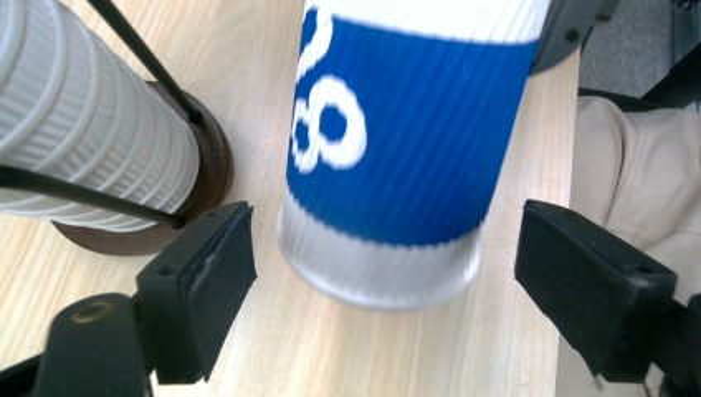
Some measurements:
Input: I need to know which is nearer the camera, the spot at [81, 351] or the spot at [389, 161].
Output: The spot at [81, 351]
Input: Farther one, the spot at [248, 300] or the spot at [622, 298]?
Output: The spot at [248, 300]
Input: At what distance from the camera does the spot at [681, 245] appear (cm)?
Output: 29.0 centimeters
